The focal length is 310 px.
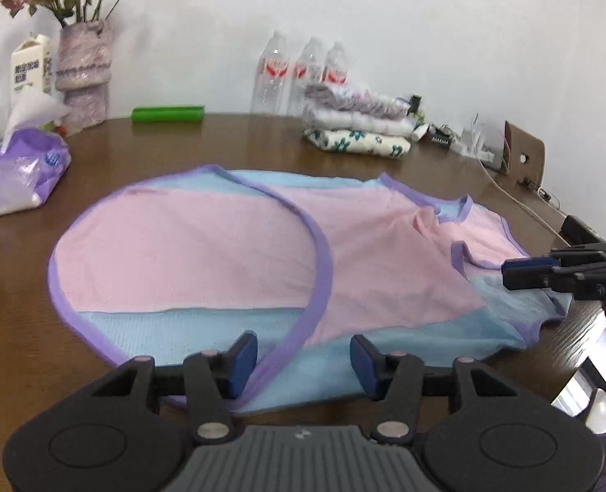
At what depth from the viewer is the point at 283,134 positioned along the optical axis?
1.898 feet

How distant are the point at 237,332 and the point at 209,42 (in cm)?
71.1

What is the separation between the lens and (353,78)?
76.0 centimetres

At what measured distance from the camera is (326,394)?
0.149 meters

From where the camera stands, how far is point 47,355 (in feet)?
0.417

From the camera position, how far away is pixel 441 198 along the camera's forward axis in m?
0.443

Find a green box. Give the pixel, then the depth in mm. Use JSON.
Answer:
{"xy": [169, 114], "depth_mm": 562}

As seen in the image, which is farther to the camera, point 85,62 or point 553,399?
point 85,62

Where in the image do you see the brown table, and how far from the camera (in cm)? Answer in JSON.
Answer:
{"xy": [184, 150], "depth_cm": 42.7}

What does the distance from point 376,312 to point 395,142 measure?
1.445ft

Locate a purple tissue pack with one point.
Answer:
[20, 171]

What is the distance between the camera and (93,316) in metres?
0.160

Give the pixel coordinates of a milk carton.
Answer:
(30, 69)

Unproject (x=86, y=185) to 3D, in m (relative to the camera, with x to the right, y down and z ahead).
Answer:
(-0.259, -0.077, 0.299)

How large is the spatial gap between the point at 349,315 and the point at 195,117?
560 mm

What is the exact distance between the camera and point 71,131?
0.471m

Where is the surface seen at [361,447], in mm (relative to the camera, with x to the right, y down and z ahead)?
(12, 40, 51)

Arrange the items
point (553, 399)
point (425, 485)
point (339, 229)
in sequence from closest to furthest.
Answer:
1. point (425, 485)
2. point (553, 399)
3. point (339, 229)

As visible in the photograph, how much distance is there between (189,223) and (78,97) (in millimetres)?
521

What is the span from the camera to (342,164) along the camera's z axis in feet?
1.567

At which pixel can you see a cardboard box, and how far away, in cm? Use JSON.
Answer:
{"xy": [522, 150], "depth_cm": 92.4}

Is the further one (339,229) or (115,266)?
(339,229)
